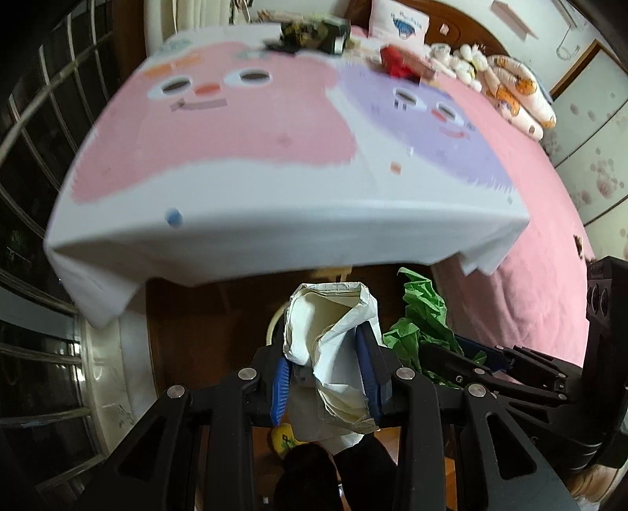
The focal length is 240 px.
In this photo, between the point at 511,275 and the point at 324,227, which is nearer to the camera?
the point at 324,227

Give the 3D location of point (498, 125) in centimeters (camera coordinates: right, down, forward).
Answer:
(98.2, -80.9, 92.2)

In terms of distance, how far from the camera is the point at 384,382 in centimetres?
7.3

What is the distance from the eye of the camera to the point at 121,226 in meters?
0.146

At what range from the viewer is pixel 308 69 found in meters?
0.293

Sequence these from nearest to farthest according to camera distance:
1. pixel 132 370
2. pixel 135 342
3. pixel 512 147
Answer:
pixel 132 370, pixel 135 342, pixel 512 147

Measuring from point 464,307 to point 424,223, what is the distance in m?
0.432

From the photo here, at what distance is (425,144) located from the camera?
0.924 feet

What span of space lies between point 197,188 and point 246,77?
0.220m

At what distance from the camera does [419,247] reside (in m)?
0.313

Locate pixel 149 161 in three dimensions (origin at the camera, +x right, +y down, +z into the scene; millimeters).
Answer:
(-170, -104, 171)

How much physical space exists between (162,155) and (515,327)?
0.707 m

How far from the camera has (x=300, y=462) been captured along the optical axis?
0.495m

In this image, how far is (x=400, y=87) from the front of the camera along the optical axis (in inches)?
13.66

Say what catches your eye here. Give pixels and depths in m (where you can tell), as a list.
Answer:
- cloth [250,219]: 0.182 m
- litter [310,34]

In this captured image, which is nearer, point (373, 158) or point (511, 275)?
point (373, 158)

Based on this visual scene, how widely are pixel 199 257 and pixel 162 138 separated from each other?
0.455 feet

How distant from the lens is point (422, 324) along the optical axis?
0.544ft
